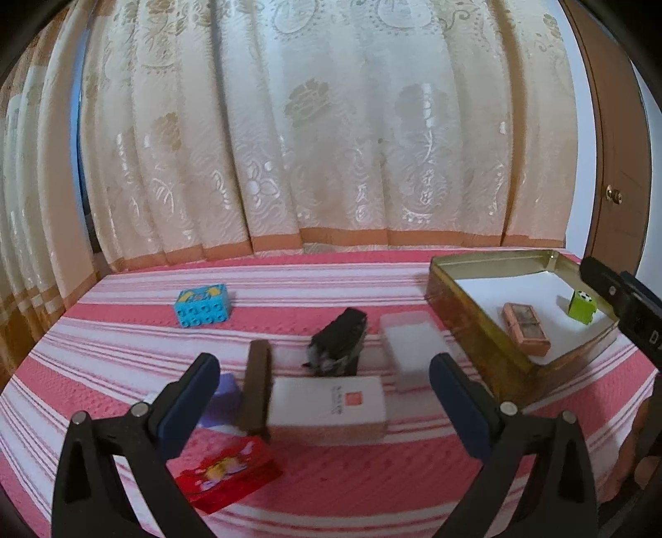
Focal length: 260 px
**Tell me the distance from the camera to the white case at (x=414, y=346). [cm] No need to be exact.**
20

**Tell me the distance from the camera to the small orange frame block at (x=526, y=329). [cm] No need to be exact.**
20

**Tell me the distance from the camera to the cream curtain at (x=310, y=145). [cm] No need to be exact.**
37

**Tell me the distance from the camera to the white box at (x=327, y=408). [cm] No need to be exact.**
15

